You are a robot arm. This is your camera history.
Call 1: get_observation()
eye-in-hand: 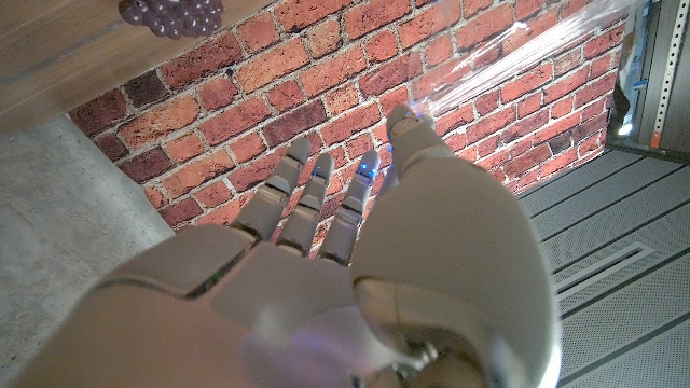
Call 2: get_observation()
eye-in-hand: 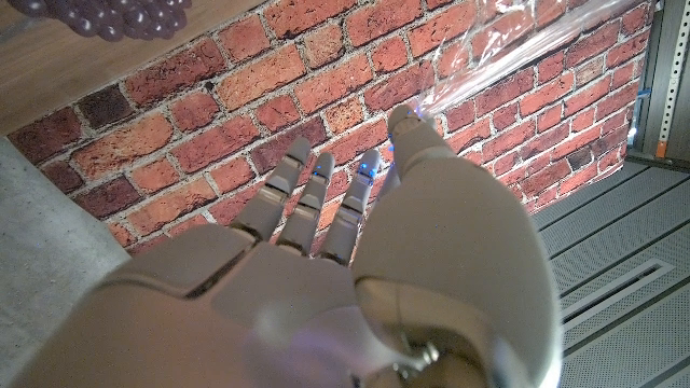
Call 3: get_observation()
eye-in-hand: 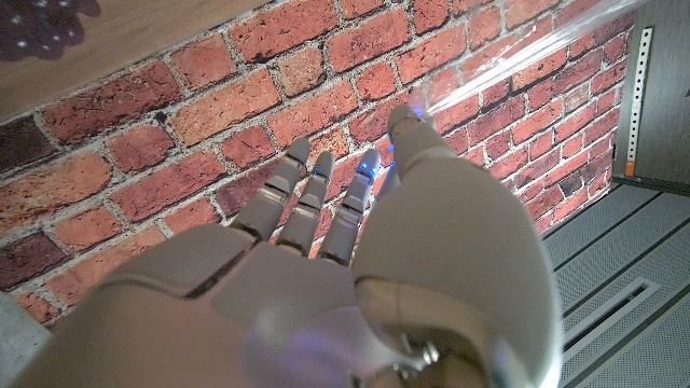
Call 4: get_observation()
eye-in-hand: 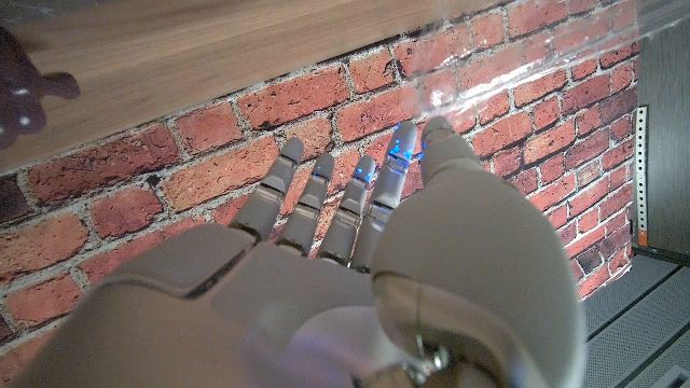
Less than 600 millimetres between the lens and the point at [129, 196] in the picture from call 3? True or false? True.
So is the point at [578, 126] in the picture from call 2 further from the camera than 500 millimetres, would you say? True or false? True.
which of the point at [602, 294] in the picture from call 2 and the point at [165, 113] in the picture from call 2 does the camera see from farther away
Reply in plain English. As for the point at [602, 294] in the picture from call 2 and the point at [165, 113] in the picture from call 2, the farther away is the point at [602, 294] in the picture from call 2.
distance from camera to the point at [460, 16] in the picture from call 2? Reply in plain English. Relative to the camera, the point at [460, 16] in the picture from call 2 sits at a depth of 557 millimetres.
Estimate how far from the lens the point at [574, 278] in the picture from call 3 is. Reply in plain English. The estimated depth of the point at [574, 278] in the picture from call 3 from the camera is 1374 millimetres.
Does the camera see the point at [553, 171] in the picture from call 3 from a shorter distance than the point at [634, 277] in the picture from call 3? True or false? True.
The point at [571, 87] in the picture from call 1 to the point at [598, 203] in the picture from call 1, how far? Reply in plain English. The straight-line distance between the point at [571, 87] in the picture from call 1 and the point at [598, 203] in the picture from call 1 is 1238 millimetres.
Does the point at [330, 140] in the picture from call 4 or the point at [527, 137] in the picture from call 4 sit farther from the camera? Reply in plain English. Of the point at [330, 140] in the picture from call 4 and the point at [527, 137] in the picture from call 4, the one farther from the camera is the point at [527, 137] in the picture from call 4.
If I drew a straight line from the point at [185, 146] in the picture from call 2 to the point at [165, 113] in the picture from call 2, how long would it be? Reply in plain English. Measured point to point, the point at [185, 146] in the picture from call 2 and the point at [165, 113] in the picture from call 2 are 66 millimetres apart.
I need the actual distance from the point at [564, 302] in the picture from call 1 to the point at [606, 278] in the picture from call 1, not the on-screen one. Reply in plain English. From the point at [564, 302] in the picture from call 1 to the point at [606, 278] in the picture from call 1 it is 247 millimetres.
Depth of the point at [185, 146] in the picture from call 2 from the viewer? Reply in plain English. The estimated depth of the point at [185, 146] in the picture from call 2 from the camera is 515 millimetres.
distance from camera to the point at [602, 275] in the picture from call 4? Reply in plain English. The picture puts the point at [602, 275] in the picture from call 4 at a depth of 782 millimetres.
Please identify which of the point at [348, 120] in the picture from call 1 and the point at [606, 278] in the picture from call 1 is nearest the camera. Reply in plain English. In the comparison between the point at [348, 120] in the picture from call 1 and the point at [606, 278] in the picture from call 1, the closer to the camera is the point at [348, 120] in the picture from call 1.
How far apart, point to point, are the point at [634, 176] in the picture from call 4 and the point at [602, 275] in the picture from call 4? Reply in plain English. Measured in 3D, the distance from the point at [634, 176] in the picture from call 4 to the point at [602, 275] in the picture from call 4 is 307 millimetres.
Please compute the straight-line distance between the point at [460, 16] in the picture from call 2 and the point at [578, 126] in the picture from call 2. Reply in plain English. Measured in 3D, the distance from the point at [460, 16] in the picture from call 2 to the point at [578, 126] in the picture from call 2 is 566 millimetres.
